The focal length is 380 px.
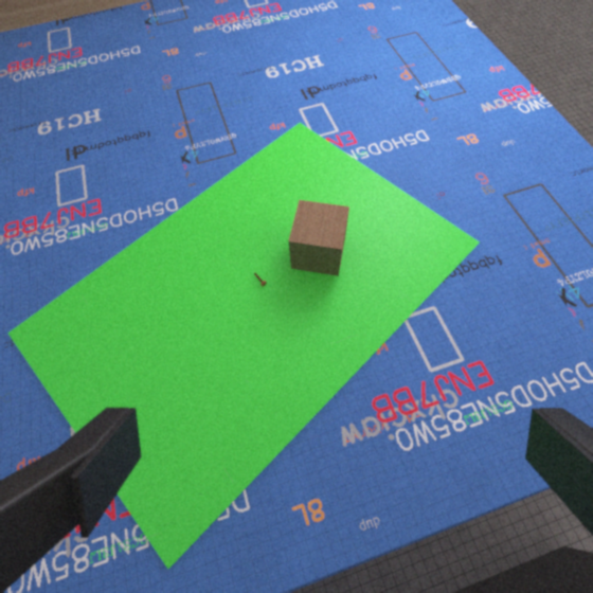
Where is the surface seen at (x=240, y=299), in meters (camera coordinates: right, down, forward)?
(-0.062, 0.003, 0.429)

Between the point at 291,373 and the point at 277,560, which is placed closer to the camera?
the point at 277,560

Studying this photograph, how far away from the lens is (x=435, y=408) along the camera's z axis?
0.371m

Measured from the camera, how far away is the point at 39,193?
0.515m

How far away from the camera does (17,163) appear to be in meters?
0.541

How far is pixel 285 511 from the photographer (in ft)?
1.106

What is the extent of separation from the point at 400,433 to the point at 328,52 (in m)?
0.593

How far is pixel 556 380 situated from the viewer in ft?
1.242

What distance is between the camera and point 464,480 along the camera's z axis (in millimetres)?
343

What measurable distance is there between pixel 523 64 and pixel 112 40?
66.71 inches

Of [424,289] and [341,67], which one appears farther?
[341,67]

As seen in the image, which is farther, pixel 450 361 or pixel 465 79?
pixel 465 79

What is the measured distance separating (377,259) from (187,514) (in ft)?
1.048

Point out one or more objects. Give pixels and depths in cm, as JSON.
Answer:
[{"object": "block", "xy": [318, 237], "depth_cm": 39.5}]

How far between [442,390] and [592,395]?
0.468 ft

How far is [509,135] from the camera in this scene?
529 millimetres

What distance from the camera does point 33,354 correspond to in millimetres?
409

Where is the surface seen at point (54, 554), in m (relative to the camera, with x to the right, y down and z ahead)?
(-0.208, 0.222, 0.329)
